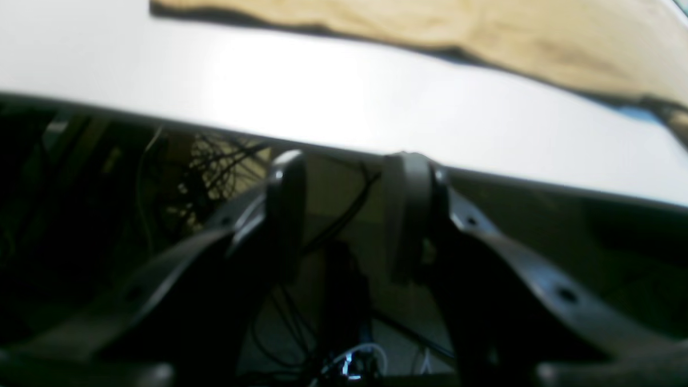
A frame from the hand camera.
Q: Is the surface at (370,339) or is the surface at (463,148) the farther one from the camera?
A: The surface at (370,339).
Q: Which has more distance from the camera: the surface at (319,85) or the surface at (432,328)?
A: The surface at (432,328).
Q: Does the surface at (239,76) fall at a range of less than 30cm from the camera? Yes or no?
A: Yes.
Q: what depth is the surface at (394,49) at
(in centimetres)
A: 22.6cm.
